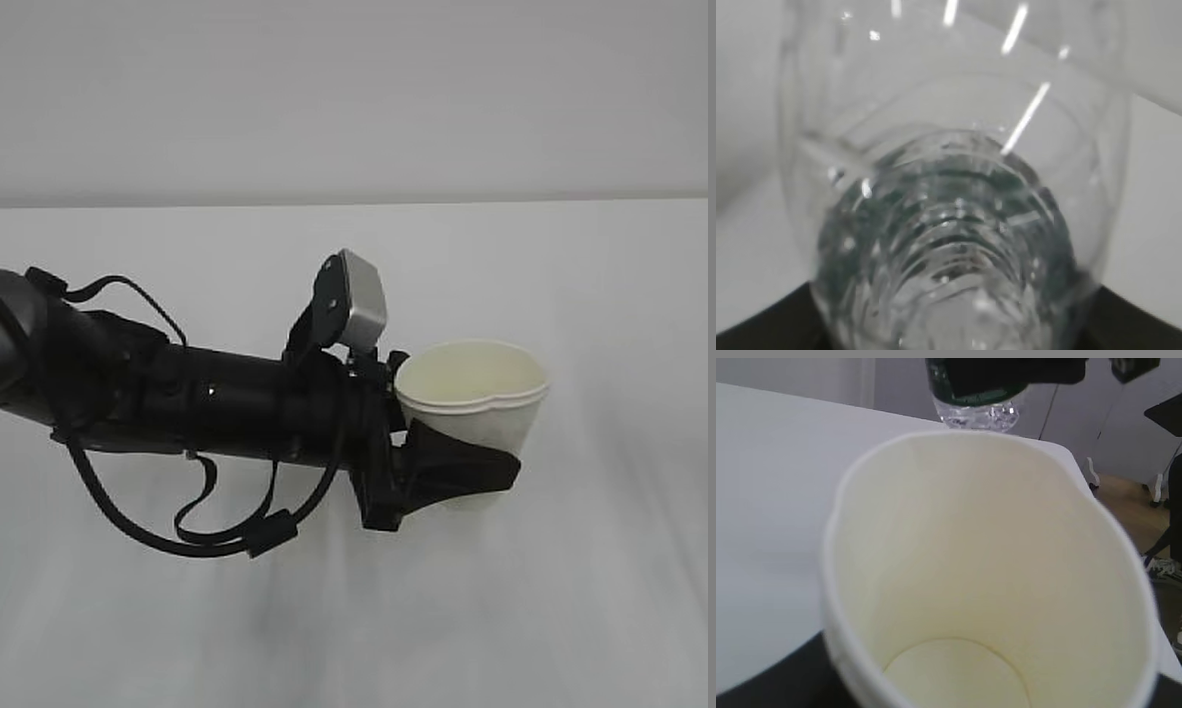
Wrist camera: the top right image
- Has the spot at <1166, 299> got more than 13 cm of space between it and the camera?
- Yes
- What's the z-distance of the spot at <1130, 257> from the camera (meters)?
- Approx. 0.335 m
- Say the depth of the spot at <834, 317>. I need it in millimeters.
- Approx. 70 mm
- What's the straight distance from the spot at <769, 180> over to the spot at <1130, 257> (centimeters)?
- Approx. 32.1 cm
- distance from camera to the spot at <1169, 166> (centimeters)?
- Approx. 42.2 cm
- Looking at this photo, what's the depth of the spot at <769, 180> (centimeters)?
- Approx. 28.0 cm
